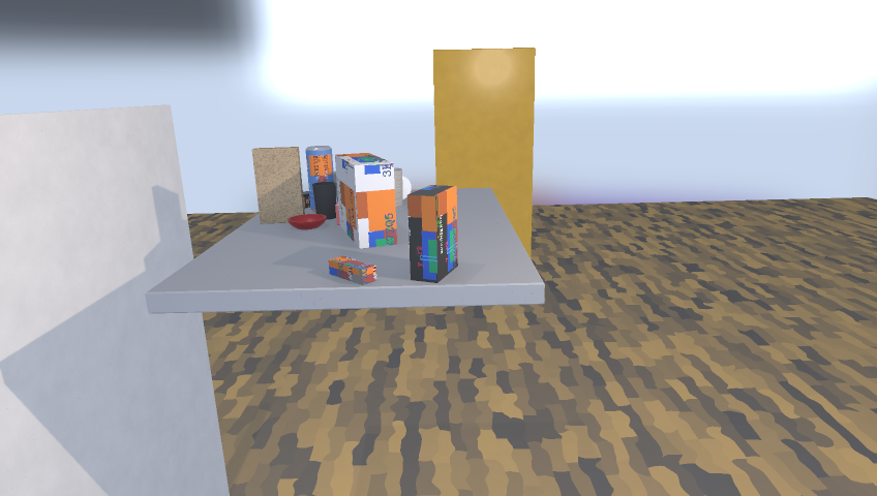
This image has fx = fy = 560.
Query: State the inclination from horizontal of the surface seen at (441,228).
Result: 90 degrees
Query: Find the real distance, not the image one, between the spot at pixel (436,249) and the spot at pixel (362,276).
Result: 4.0 in
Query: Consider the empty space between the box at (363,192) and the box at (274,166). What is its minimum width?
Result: 3.5 in
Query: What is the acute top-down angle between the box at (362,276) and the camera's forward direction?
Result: 48 degrees
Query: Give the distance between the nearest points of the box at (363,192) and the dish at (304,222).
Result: 1.0 in
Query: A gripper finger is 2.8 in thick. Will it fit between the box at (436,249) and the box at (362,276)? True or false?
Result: false
